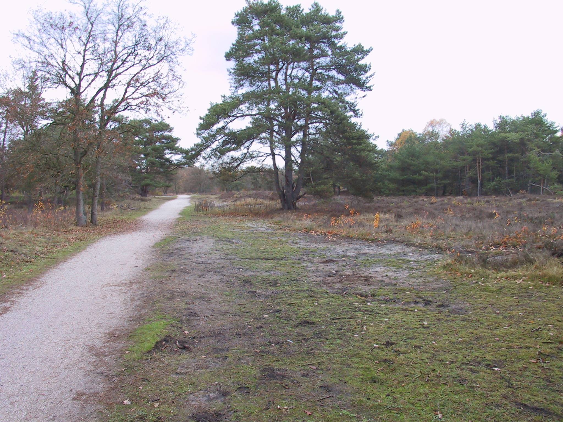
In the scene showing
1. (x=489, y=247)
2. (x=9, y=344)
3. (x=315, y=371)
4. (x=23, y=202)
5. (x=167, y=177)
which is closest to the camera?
(x=315, y=371)

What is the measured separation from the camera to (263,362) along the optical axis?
12.6 feet

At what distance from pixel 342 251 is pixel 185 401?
714cm

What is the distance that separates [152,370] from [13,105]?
14.7m

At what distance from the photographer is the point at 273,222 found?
18.1 meters

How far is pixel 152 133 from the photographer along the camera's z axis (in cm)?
1856

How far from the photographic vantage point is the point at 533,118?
4072cm

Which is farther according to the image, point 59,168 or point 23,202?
point 23,202

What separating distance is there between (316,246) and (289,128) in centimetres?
1175

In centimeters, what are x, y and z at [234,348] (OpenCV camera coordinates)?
(-53, 156, 418)

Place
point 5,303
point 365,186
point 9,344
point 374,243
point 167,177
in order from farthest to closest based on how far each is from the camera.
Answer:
point 167,177 > point 365,186 > point 374,243 > point 5,303 > point 9,344

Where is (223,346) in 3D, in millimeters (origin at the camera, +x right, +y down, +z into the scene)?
(-667, 1552, 4246)

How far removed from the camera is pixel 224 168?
21844 mm

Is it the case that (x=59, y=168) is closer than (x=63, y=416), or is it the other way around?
(x=63, y=416)

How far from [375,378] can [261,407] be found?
1107 mm

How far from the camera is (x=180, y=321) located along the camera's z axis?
503 cm

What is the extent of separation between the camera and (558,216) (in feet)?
44.2

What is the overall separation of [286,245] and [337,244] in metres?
1.53

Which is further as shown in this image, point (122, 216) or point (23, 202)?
point (23, 202)

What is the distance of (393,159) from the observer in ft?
162

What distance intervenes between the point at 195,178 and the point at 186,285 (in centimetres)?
7195

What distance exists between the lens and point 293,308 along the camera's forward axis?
544 centimetres

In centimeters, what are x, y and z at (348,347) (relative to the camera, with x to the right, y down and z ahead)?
(75, 152, 411)
